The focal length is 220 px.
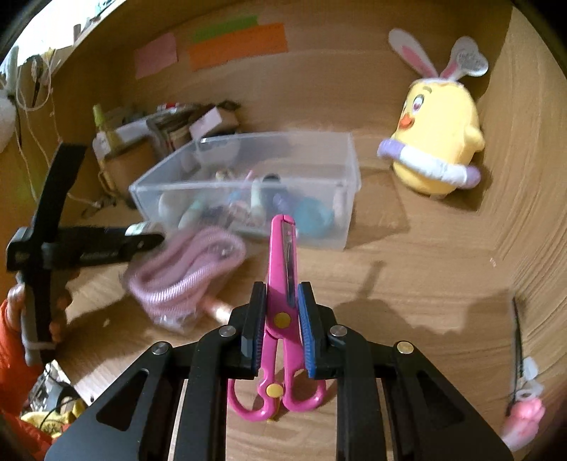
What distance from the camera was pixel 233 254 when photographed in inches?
7.79

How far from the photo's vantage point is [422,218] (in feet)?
0.78

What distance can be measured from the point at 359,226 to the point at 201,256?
173 millimetres

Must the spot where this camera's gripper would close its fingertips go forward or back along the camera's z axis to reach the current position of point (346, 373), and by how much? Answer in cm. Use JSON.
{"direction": "back", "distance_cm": 7.7}

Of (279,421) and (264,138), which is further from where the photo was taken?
(264,138)

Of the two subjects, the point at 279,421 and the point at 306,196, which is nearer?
the point at 279,421

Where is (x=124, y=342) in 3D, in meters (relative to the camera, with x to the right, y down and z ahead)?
(-0.147, 0.101, 0.151)

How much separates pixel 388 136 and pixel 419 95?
0.15 meters

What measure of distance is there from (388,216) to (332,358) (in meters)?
0.23

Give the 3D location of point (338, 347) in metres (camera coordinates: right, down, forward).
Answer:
(0.021, 0.040, 0.068)

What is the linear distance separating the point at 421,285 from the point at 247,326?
0.562ft

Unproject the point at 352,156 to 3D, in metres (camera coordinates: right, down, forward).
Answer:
(0.077, -0.083, 0.211)

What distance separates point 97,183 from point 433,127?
27.20 inches

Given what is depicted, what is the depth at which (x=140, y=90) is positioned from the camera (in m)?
0.38

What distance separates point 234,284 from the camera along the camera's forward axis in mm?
198

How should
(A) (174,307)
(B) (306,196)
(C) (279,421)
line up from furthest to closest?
(B) (306,196), (A) (174,307), (C) (279,421)

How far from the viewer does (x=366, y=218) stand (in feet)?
0.82

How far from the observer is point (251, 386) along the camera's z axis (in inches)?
4.95

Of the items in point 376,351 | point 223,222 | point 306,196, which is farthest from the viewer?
point 223,222

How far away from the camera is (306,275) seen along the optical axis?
0.648ft

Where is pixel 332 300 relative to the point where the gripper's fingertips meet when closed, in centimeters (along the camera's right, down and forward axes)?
(4.3, 1.8, 4.5)

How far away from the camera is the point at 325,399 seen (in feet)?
0.37

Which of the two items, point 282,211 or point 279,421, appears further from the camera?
point 282,211

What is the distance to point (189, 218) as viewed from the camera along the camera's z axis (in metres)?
0.24

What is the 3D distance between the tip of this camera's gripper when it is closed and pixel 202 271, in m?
0.07

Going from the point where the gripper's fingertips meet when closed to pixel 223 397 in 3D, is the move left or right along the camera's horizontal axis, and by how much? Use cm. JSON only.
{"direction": "left", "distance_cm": 1.7}

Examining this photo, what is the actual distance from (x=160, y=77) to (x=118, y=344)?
20.93 inches
